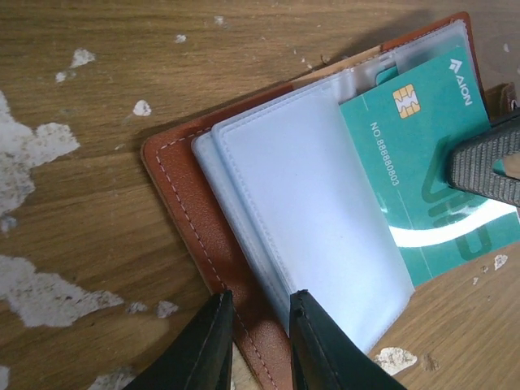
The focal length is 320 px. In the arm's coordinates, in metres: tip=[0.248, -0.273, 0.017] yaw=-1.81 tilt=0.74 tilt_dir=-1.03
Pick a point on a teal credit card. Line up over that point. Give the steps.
Teal credit card: at (405, 123)
Spot straight below the gripper: (252, 308)
Error right in the image: about 0.059 m
Error up in the image: about 0.063 m
Image right, in the arm's axes = (cos(yaw), sin(yaw)) = (cos(-1.81), sin(-1.81)) = (-0.237, -0.972)
Image up, in the arm's axes = (-sin(yaw), cos(yaw)) = (0.972, -0.237)
Move = error right * image right + error up * image up = 0.059 * (-0.237, -0.972) + 0.063 * (0.972, -0.237) = (0.047, -0.072) m
New position = tip + move = (0.248, -0.273) + (0.047, -0.072) = (0.295, -0.345) m
Distance to move = sqrt(0.047^2 + (-0.072)^2) = 0.086 m
Lined up before moving (within 0.02 m)? 0.086 >= 0.02, so no
